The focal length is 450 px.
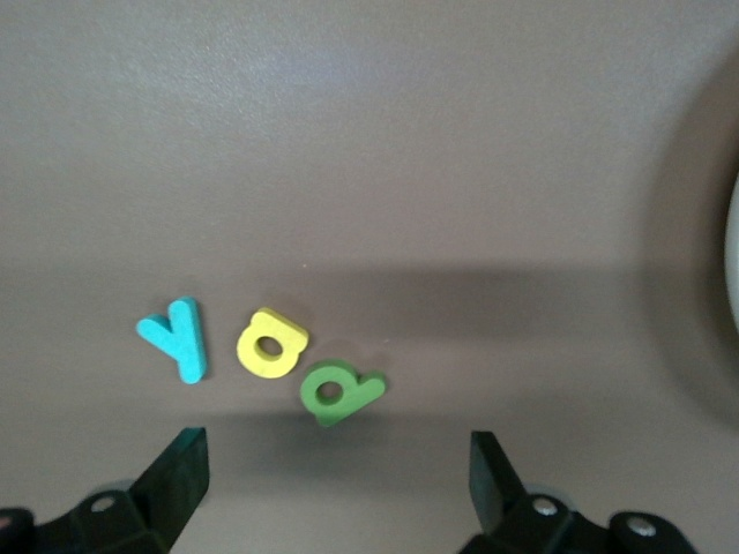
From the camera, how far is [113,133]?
0.170m

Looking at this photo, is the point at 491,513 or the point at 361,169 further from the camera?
the point at 361,169

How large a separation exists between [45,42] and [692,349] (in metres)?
0.283

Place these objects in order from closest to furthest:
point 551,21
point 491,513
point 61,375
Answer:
point 491,513 < point 551,21 < point 61,375

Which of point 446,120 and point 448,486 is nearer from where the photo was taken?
point 446,120

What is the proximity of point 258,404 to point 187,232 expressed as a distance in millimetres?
78

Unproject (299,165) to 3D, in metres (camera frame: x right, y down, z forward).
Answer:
(-0.028, -0.044, 0.173)

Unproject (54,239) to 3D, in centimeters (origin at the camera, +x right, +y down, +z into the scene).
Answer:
(-12.7, -1.6, 17.8)

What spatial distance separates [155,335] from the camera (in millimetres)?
178

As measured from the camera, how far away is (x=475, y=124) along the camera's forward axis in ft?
0.561

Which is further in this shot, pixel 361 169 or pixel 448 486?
pixel 448 486

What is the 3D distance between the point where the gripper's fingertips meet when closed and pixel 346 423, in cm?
3.2

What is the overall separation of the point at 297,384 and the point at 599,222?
5.57 inches

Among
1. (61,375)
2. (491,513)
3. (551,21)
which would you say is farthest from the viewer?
(61,375)

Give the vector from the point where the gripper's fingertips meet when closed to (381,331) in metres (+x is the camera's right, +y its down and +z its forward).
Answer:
(0.015, -0.038, 0.023)

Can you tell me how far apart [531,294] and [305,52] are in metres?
0.130

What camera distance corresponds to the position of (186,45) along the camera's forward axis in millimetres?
164

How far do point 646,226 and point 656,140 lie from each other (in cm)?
3.4

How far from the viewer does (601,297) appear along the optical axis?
18.4 cm

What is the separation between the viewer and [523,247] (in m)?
0.180

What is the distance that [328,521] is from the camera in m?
0.205

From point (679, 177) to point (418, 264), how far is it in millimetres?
108

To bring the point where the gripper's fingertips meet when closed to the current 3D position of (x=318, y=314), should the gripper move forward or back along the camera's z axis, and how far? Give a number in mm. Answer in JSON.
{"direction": "forward", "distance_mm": 21}

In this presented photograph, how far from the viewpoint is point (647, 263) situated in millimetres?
181

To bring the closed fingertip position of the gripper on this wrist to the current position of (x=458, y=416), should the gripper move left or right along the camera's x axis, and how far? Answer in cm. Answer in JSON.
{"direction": "right", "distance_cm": 4.9}

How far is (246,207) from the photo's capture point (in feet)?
0.578

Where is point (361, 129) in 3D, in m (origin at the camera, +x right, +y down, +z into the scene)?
(-0.004, -0.057, 0.171)
